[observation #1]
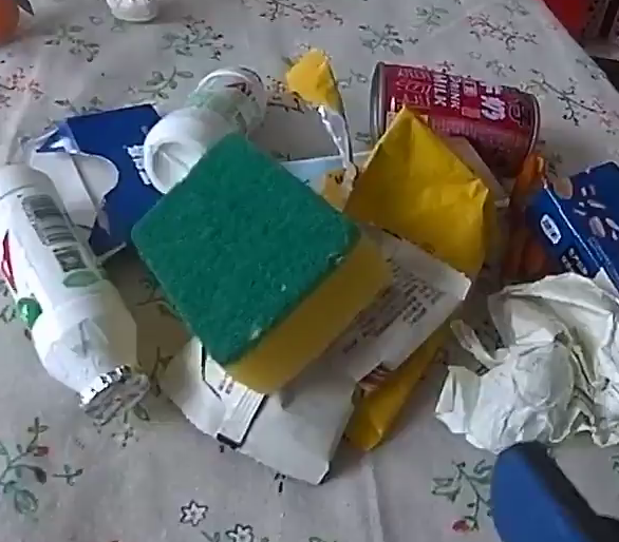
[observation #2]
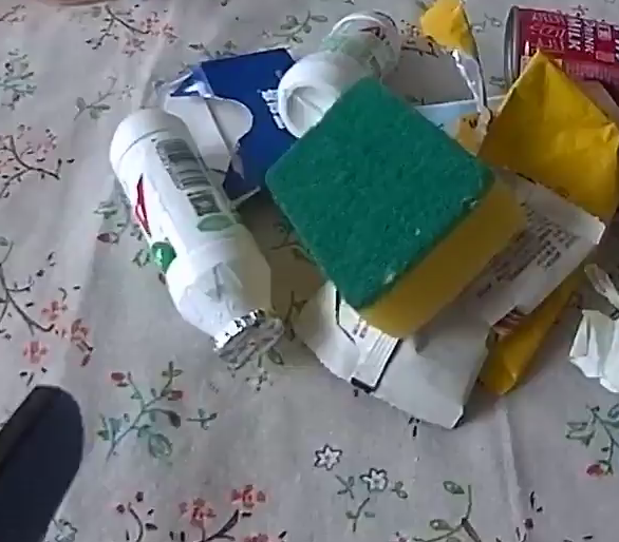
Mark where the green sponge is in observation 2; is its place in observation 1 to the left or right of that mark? left
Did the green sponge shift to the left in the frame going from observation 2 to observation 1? yes
